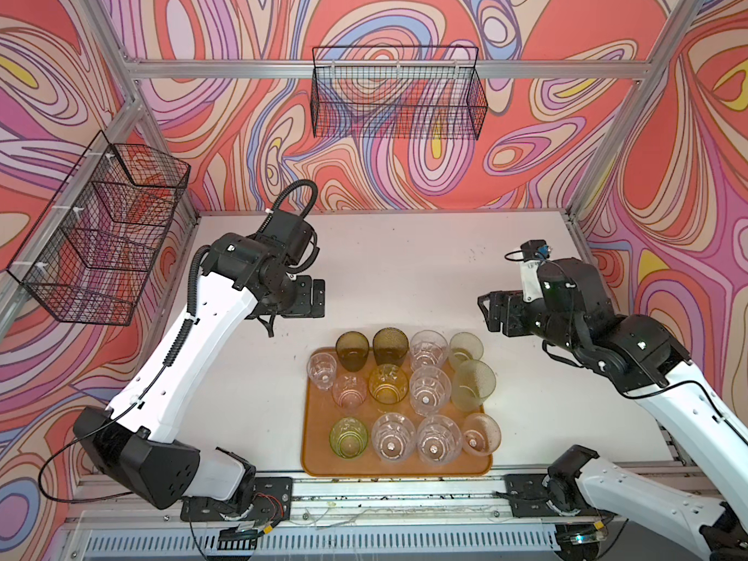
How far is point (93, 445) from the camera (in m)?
0.39
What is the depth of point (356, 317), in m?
1.01
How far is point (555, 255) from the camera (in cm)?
113.5
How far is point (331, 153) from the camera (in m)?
1.11
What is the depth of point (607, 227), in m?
1.11
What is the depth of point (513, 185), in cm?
120.1
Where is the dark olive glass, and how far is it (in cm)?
(389, 345), 90.7 cm
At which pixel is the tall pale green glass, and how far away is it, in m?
(473, 382), 0.876 m
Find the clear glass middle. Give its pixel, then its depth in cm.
(426, 345), 90.5 cm
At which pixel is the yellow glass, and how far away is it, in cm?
(388, 385), 87.9 cm
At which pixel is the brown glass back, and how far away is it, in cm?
(353, 349), 90.3 cm
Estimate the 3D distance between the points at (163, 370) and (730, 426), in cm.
59.1
